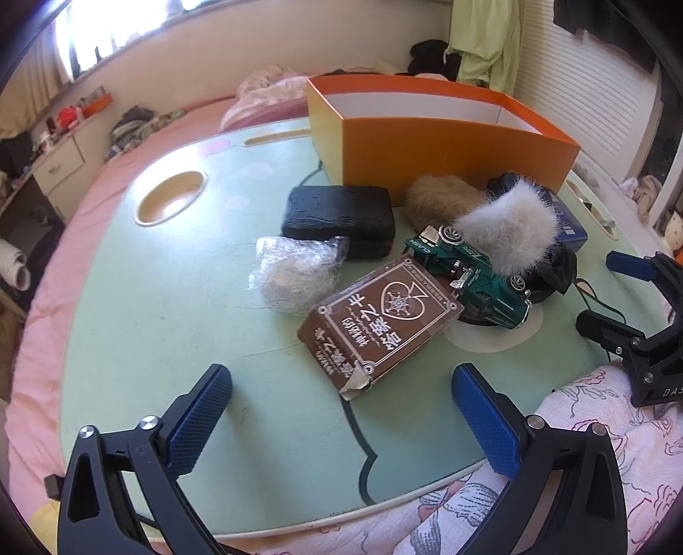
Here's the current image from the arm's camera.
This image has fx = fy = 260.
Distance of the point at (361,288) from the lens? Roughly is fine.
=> 11 cm.
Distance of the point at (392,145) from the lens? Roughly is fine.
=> 13 cm.
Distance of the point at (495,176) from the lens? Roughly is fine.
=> 15 cm.
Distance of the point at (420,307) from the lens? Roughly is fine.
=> 11 cm.
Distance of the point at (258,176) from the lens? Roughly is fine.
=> 19 cm.
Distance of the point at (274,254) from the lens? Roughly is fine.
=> 12 cm.
